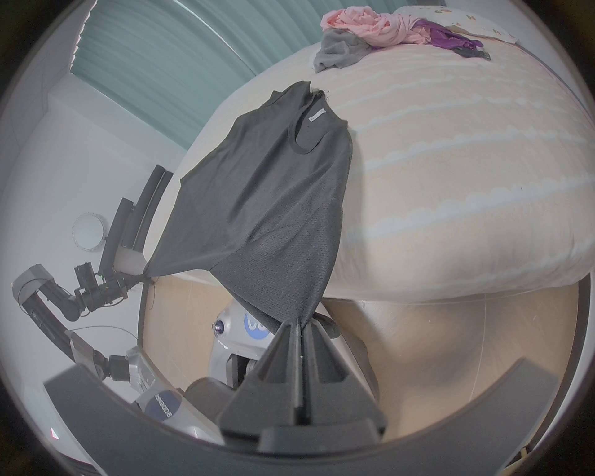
**Question:** Checking: how far is the spot at pixel (x=334, y=213) from my camera right now, in cm? Answer in a sentence.
**Answer:** It's 13.4 cm away.

**Question:** What's the depth to the spot at pixel (x=207, y=353), in cm? Tell me briefly.
**Answer:** Maybe 77.3 cm.

**Question:** Who's closer to the camera, the spot at pixel (x=396, y=314) or the spot at pixel (x=372, y=156)? Tell me briefly.
**Answer:** Closer: the spot at pixel (x=372, y=156)

**Question:** Which lies at the greater depth: the spot at pixel (x=428, y=160) or the spot at pixel (x=191, y=166)? Tell me briefly.
**Answer:** Looks like the spot at pixel (x=191, y=166).

